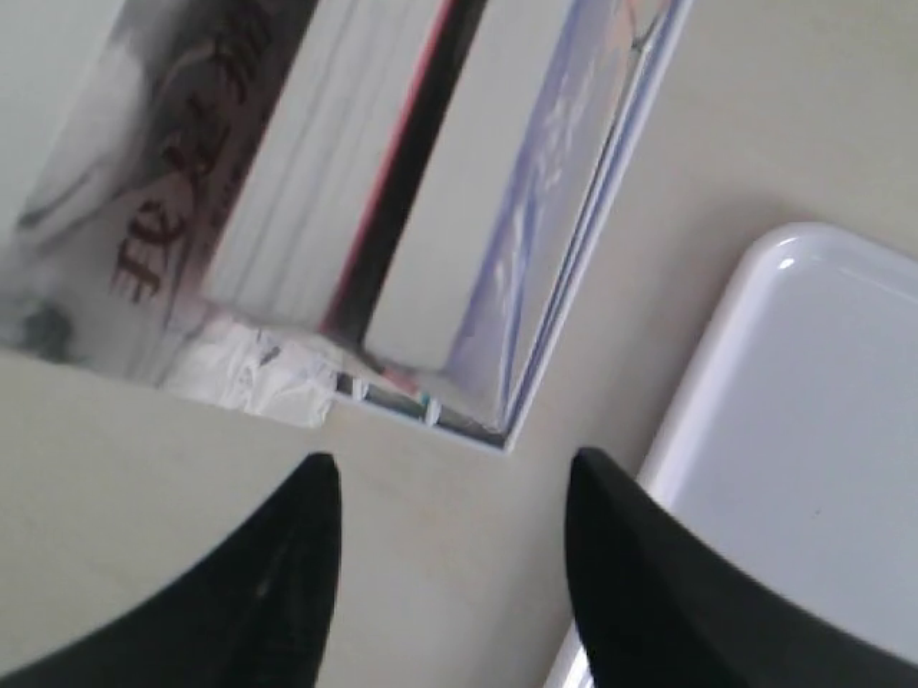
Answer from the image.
The side-to-side move that centers the gripper on the tray at (x=803, y=432) is 13.8 centimetres to the right.
